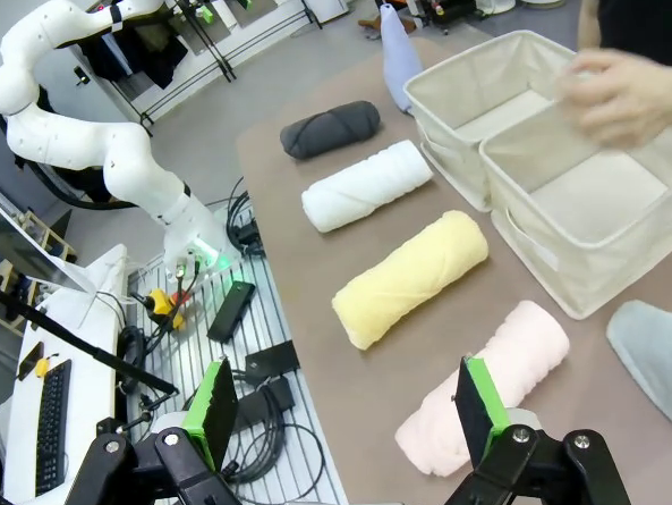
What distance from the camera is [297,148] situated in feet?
2.760

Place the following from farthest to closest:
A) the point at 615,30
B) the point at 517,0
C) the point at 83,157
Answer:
the point at 517,0 > the point at 83,157 > the point at 615,30

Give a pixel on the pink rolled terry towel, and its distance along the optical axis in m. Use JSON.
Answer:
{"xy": [520, 347], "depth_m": 0.397}

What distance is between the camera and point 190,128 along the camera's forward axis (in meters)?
3.545

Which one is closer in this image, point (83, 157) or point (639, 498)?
point (639, 498)

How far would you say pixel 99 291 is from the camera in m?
1.051

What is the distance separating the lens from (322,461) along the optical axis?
24.81 inches

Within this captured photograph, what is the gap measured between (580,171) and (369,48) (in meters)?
2.886

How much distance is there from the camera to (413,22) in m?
2.966

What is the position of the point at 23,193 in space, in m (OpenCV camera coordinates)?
(-3.817, -0.732, 3.957)

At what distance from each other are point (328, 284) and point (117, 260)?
31.66 inches

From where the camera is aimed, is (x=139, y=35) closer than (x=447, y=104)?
No

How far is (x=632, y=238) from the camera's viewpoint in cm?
36.2

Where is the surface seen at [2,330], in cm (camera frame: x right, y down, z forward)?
(-265.0, 61.1, 245.6)

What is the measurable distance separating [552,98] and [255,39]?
393.9cm

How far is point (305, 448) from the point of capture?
65.6 cm

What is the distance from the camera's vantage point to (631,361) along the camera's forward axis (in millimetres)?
371

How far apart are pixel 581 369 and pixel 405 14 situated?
11.367 ft
